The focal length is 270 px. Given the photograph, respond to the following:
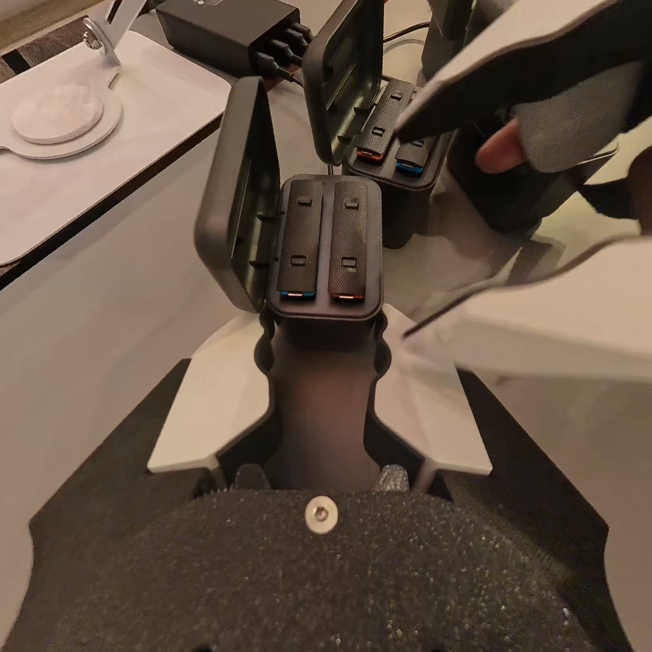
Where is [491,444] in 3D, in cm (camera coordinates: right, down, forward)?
(4.0, 2.8, 6.6)

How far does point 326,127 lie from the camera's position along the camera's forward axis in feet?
0.408

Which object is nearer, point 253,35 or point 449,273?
point 449,273

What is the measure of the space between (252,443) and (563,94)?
5.28 inches

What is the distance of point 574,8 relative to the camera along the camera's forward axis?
0.062 metres

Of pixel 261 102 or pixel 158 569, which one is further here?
pixel 261 102

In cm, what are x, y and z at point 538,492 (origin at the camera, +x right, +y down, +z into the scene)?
(4.4, 3.5, 5.7)

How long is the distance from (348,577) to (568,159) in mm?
148

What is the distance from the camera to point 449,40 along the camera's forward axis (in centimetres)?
18.5

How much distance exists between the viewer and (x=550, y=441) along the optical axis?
13.6 centimetres

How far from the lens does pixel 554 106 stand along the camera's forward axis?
8.6cm

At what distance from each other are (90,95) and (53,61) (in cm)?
7.6

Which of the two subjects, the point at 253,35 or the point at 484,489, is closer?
the point at 484,489

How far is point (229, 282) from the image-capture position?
0.086 m

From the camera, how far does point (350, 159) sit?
135mm

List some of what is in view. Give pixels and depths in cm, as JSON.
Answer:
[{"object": "black power block", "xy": [225, 32], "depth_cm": 21.5}]

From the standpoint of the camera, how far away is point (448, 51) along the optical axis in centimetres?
19.8

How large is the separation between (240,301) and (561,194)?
181 mm
